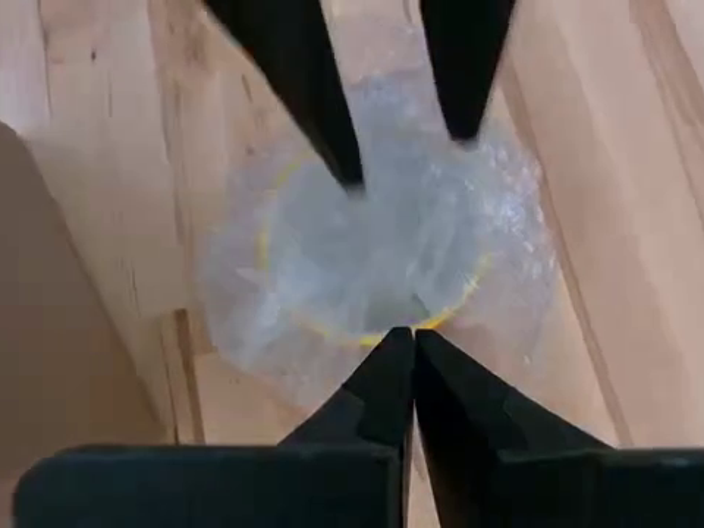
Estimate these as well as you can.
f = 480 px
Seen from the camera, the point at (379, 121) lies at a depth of 29.6cm.
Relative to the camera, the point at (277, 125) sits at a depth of 31.2cm.
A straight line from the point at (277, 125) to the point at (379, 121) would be 6.7cm long.
